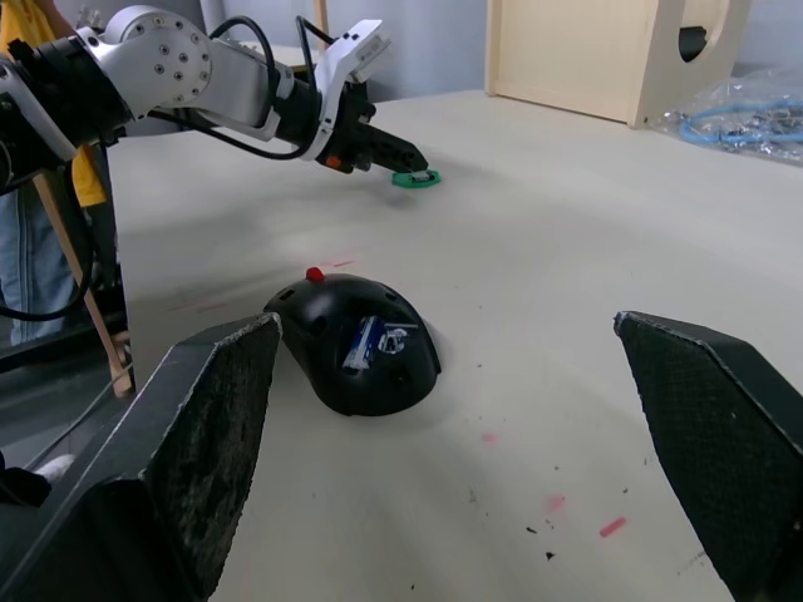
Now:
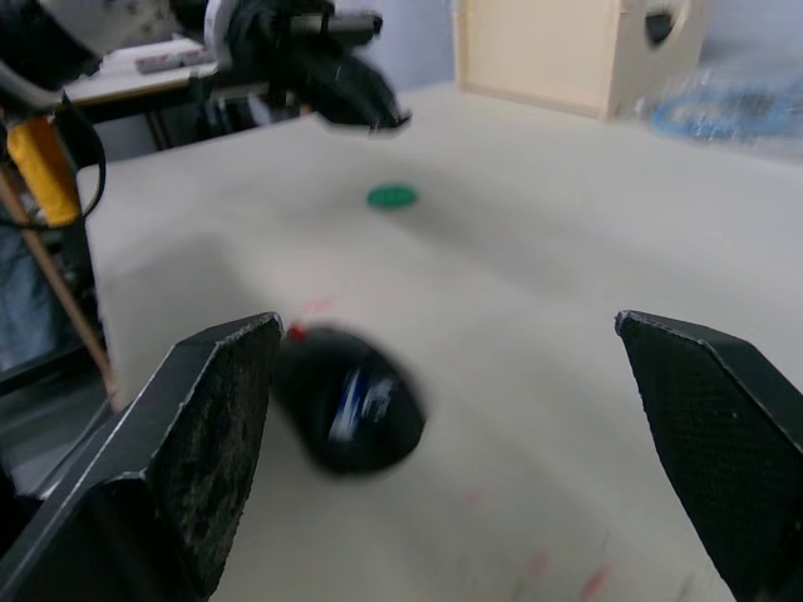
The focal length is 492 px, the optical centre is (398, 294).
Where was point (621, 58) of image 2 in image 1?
[653, 68]
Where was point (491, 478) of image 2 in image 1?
[507, 426]
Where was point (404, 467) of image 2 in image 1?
[418, 410]
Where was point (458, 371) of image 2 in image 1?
[477, 330]
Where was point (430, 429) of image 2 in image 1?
[446, 377]
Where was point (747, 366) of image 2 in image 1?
on the gripper
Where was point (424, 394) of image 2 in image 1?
[441, 348]
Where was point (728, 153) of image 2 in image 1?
[757, 163]
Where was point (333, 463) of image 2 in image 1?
[345, 399]
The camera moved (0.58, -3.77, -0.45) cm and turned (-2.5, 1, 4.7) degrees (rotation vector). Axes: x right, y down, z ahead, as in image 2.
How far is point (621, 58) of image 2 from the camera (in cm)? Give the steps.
Match in image 1: (653, 68)
Lens distortion: small
Corrected for the turn = (653, 68) rotated by (2.5, -1, -4.7) degrees = (627, 23)
Disparity in y = 23 - 58 = -35 px
Pixels from centre = 23 - 294 = -271 px
Depth = (focal length * move down - pixels from centre * move ahead) / disparity = (492 * (-3.77) - (-271) * (-0.45)) / (-35) = (-1854.84 - 121.95) / (-35) = -1976.79 / (-35) = 56.5 cm
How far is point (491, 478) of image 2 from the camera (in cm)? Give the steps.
Match in image 1: (507, 426)
Lens distortion: small
Corrected for the turn = (507, 426) rotated by (2.5, -1, -4.7) degrees = (506, 394)
Disparity in y = 394 - 478 = -84 px
Pixels from centre = 394 - 294 = 100 px
Depth = (focal length * move down - pixels from centre * move ahead) / disparity = (492 * (-3.77) - 100 * (-0.45)) / (-84) = (-1854.84 - (-45)) / (-84) = -1809.84 / (-84) = 21.5 cm
